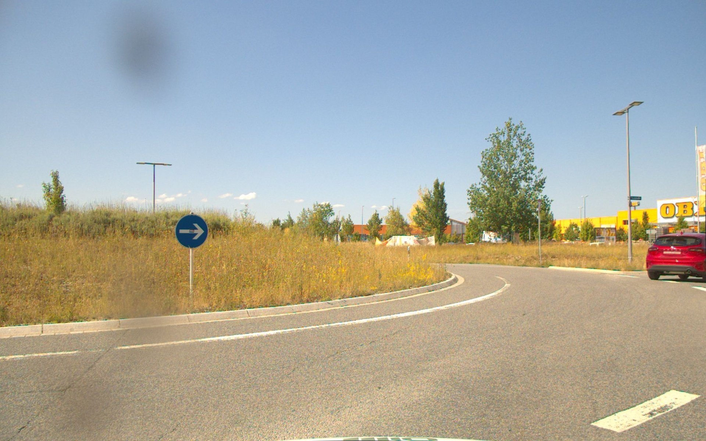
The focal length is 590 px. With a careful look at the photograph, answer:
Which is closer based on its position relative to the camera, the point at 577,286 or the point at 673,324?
the point at 673,324

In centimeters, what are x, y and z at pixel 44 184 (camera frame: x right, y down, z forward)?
(-972, -96, 1835)

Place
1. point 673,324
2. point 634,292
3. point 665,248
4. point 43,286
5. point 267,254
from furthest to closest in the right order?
1. point 665,248
2. point 267,254
3. point 634,292
4. point 43,286
5. point 673,324

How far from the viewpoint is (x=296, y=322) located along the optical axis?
9211 mm

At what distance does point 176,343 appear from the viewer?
7557 mm

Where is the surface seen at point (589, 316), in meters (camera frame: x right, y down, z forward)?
(3.85, 1.58, 9.90)

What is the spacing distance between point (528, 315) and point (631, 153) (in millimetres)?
19668

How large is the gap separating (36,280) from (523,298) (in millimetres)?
9531

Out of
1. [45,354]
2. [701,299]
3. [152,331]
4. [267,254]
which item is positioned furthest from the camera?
[267,254]

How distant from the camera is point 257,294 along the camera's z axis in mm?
10661

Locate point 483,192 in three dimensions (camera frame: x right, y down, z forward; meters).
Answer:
(10.91, -2.07, 51.90)

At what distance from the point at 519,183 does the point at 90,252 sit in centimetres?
4176

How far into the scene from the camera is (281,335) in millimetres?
8056

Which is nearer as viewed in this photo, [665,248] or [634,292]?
[634,292]

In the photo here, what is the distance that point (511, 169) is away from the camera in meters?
51.4

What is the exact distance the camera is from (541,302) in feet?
38.9

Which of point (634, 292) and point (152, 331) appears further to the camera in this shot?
point (634, 292)

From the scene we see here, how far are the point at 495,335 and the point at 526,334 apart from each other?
45cm

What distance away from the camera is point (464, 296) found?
41.6 feet

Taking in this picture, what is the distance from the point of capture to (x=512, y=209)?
49725 millimetres

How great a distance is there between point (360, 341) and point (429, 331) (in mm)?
1155

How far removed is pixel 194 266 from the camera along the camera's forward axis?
42.4 feet

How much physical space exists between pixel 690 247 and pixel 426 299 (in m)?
9.84
